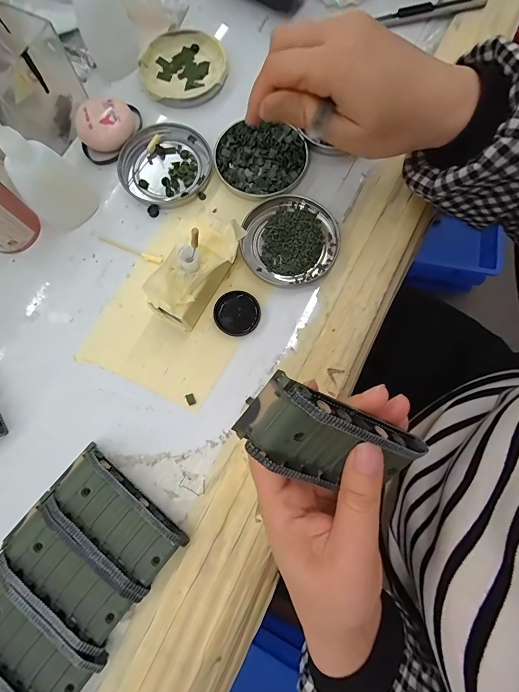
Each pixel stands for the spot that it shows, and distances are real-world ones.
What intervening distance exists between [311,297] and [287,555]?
17.7 centimetres

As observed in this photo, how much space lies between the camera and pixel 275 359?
0.857ft

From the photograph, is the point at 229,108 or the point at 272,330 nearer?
the point at 272,330

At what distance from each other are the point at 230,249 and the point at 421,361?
38.0 centimetres

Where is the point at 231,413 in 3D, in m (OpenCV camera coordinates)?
(-0.021, 0.051, 0.253)

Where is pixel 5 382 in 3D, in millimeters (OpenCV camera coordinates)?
(-198, 28, 262)

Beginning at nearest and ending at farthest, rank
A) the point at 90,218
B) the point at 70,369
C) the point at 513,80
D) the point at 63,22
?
the point at 513,80 < the point at 70,369 < the point at 90,218 < the point at 63,22

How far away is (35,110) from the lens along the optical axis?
0.901ft

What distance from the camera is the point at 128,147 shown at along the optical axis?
294 mm

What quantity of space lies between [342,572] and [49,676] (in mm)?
207

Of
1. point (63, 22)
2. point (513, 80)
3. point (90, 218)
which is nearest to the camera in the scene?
point (513, 80)

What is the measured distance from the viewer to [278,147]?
29.2 centimetres

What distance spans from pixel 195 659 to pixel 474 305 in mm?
1178

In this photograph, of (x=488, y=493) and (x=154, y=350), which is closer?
(x=488, y=493)

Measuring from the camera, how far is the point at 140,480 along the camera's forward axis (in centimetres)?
24.3

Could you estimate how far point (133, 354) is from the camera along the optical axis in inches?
10.33

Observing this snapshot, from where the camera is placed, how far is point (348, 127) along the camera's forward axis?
21.3 cm

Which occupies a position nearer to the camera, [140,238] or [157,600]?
[157,600]

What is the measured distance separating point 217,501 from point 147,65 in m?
0.392

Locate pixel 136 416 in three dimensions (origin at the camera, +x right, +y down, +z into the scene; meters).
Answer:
(-0.093, 0.053, 0.253)

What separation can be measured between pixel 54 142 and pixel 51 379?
208 mm

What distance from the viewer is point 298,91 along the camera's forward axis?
0.693ft

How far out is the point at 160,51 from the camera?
32.1cm
